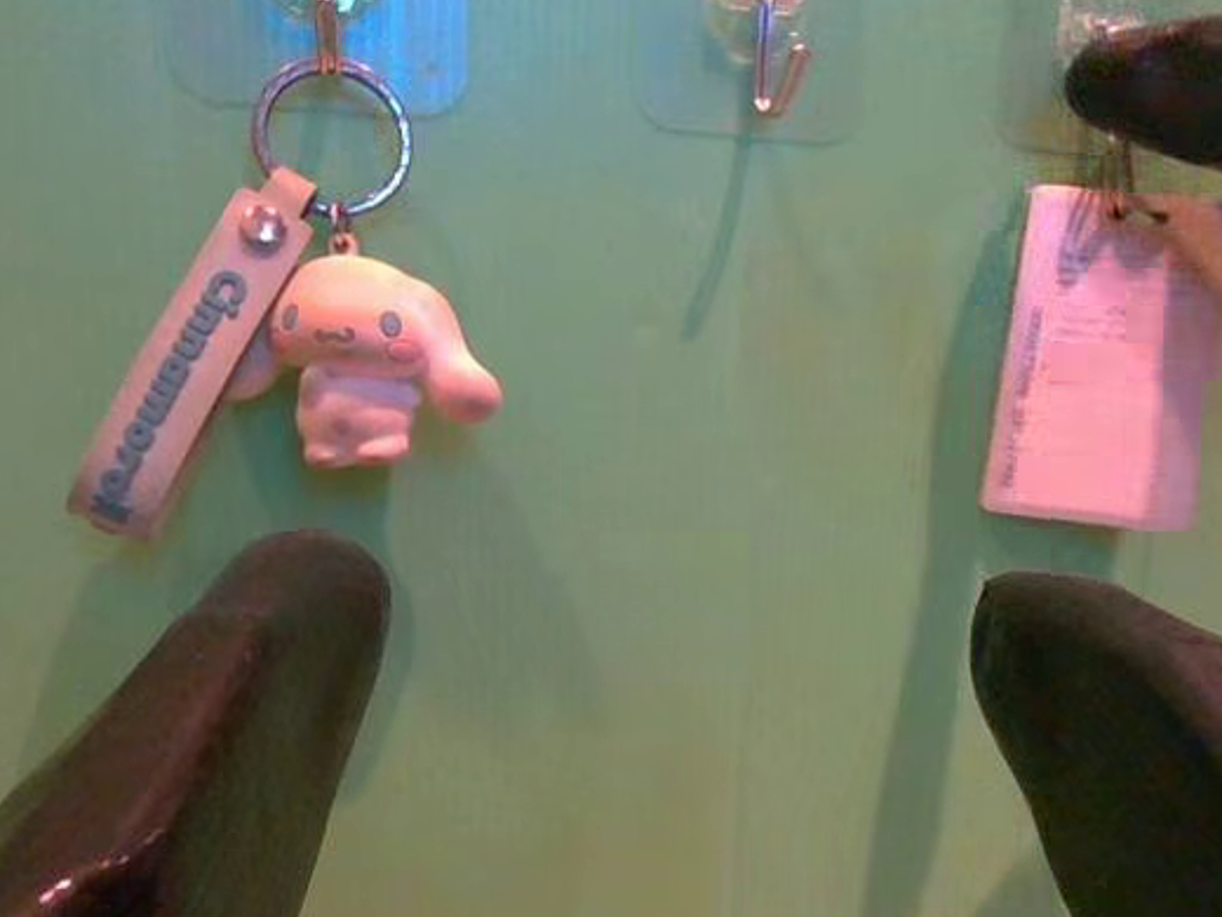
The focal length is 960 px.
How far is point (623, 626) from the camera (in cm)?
21.5
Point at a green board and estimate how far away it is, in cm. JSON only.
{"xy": [623, 638], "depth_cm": 21.6}
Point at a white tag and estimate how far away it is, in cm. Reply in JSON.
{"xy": [1103, 353], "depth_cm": 23.6}
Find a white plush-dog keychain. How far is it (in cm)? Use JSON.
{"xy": [353, 353], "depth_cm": 16.5}
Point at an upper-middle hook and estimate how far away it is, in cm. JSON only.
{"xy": [762, 62], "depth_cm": 19.9}
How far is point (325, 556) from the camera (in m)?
0.091
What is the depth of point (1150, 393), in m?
0.242
